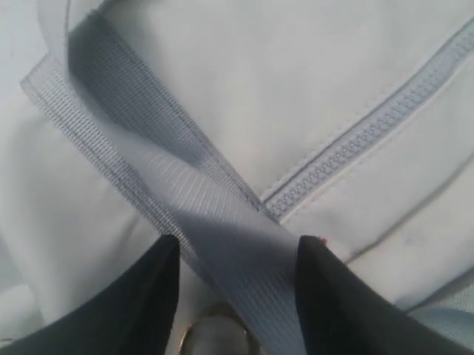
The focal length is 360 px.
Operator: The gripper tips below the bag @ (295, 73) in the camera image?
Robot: yes
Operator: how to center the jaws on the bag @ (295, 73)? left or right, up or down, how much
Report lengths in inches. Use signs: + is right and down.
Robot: [+1, -2]
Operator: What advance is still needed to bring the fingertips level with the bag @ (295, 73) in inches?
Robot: 2
